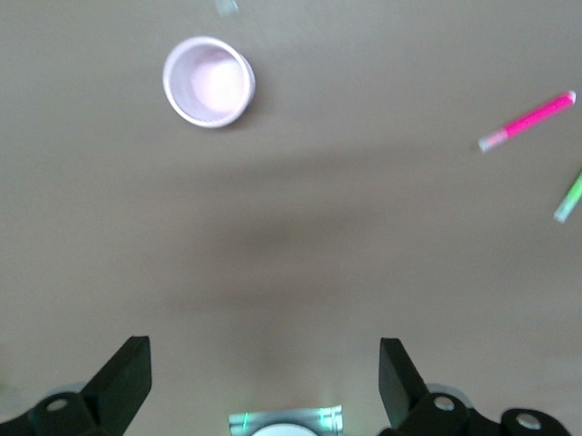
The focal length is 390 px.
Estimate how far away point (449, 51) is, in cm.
48.9
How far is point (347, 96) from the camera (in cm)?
50.5
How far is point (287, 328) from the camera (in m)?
0.61
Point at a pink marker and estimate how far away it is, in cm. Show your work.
Location: (566, 99)
Edge pixels: (479, 147), (575, 95)
Size in the image = √((575 − 479)² + (147 − 95)²) = 109 px
Actual size ≈ 13.7 cm
Distance = focal length × actual size ÷ size in the image = 390 × 13.7 ÷ 109 = 49.0 cm
